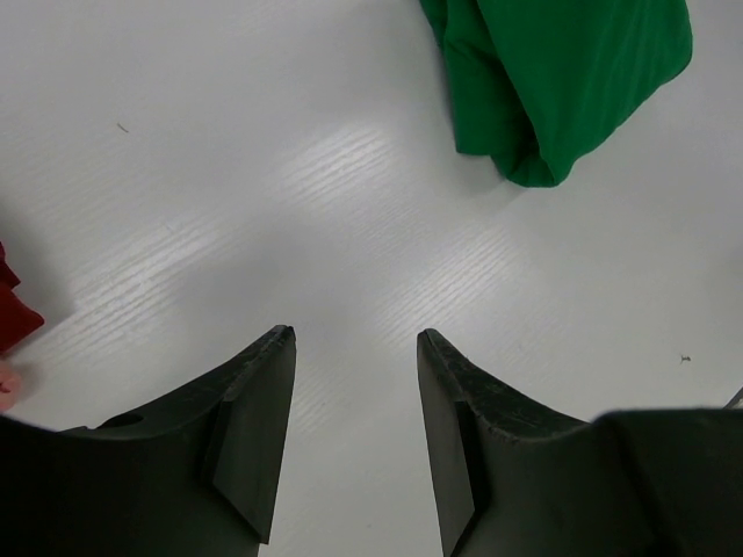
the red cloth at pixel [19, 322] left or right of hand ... left
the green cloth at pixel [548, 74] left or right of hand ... right
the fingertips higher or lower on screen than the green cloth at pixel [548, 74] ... lower
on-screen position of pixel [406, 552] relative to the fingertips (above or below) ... below
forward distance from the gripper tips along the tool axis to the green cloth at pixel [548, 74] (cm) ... 18.0
